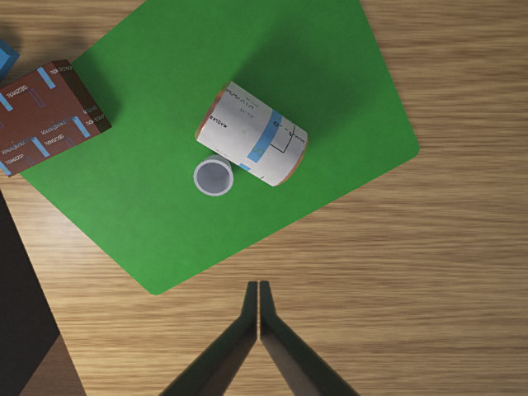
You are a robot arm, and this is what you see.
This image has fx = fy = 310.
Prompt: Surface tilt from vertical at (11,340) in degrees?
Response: ~0 deg

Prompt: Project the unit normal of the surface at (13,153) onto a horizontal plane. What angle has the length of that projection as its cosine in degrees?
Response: ~90 deg

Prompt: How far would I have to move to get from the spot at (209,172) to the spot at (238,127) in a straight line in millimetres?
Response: ~114 mm

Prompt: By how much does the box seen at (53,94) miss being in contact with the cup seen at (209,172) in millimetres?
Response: ~112 mm

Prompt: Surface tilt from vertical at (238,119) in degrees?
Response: ~65 deg

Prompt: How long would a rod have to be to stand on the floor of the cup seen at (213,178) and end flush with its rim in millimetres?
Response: ~33 mm

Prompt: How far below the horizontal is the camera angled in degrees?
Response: ~63 deg

